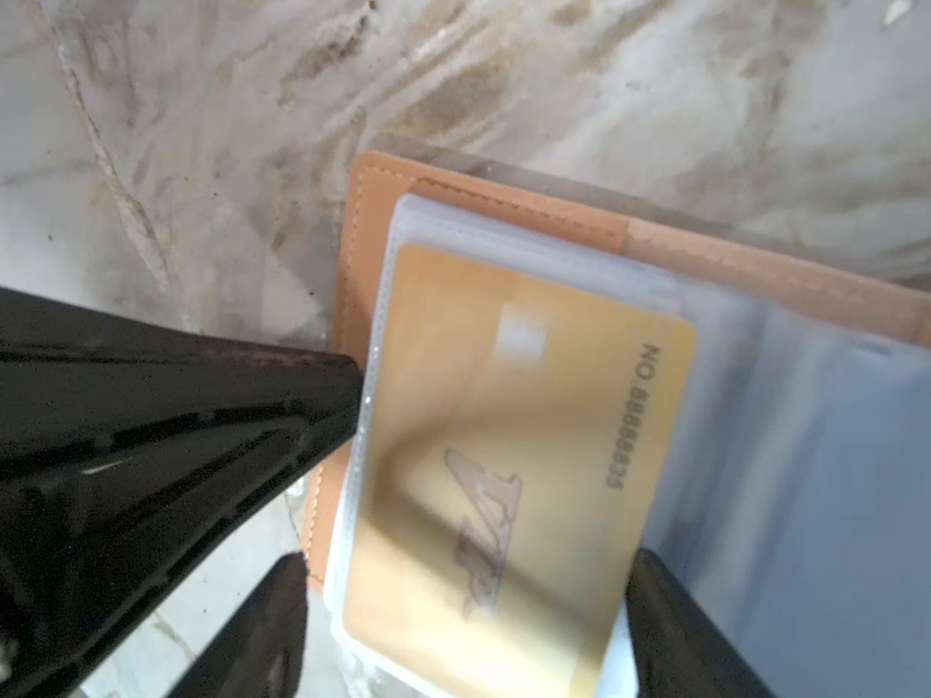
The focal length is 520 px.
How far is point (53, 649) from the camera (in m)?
0.081
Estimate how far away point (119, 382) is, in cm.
7.6
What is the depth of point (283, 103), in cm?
12.5
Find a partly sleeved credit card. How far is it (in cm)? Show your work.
Pixel: (506, 465)
Opposite edges: (435, 697), (551, 281)
Size in the image = √((551 - 435)² + (697 - 281)²) = 432 px
True size ≈ 8.5 cm
Distance = focal length × true size / size in the image = 520 × 8.5 / 432 = 10.2 cm
